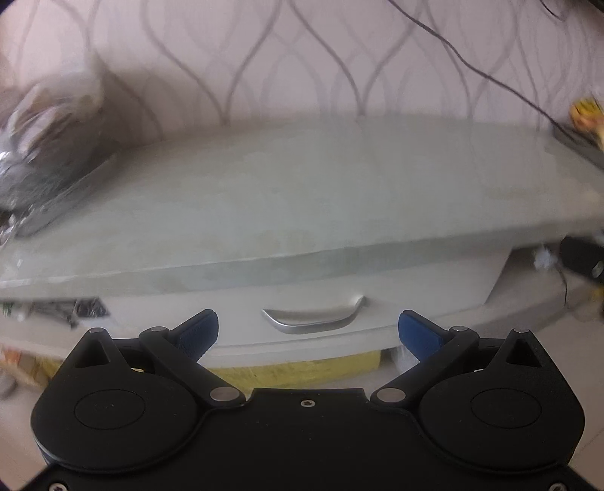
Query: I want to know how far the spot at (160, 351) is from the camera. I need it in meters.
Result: About 0.076 m
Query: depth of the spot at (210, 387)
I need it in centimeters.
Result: About 6.4 cm
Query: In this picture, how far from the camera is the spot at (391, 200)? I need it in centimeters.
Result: About 26.7 cm
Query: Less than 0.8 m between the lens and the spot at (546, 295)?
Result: Yes
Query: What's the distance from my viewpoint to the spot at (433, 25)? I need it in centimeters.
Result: About 37.8 cm
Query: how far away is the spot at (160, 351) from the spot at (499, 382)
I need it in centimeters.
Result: About 10.1 cm
